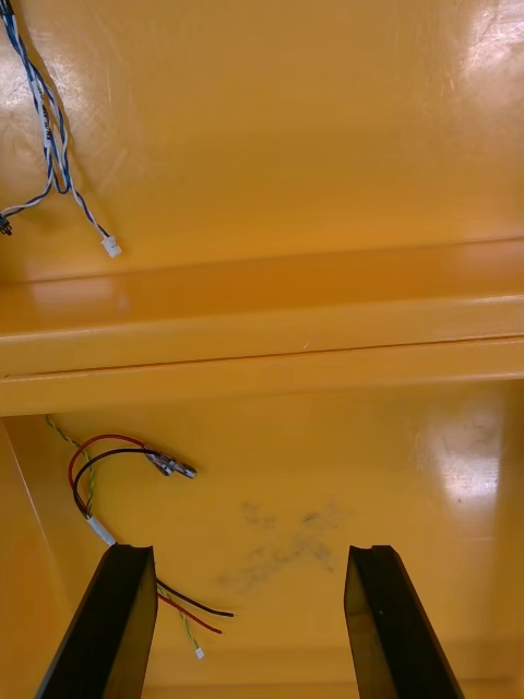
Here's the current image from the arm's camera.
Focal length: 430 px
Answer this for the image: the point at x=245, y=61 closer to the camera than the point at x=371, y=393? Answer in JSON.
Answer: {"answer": true}
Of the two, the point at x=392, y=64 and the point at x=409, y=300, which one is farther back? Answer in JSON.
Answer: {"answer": "point at x=392, y=64"}
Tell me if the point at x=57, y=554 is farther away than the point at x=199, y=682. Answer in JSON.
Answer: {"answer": false}
